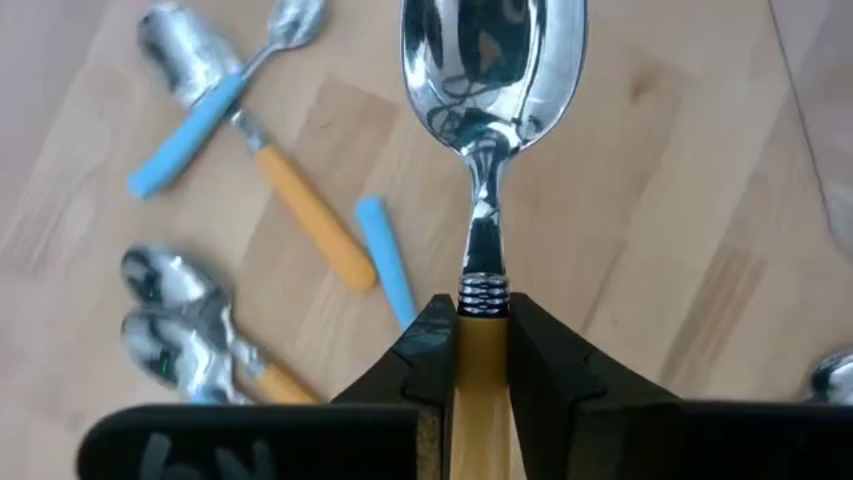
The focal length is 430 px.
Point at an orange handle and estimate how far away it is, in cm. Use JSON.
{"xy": [351, 264], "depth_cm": 23.5}
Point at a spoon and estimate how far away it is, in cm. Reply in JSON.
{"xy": [493, 51], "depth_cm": 9.6}
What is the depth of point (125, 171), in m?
0.250
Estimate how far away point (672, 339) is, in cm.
22.8
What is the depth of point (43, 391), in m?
0.250
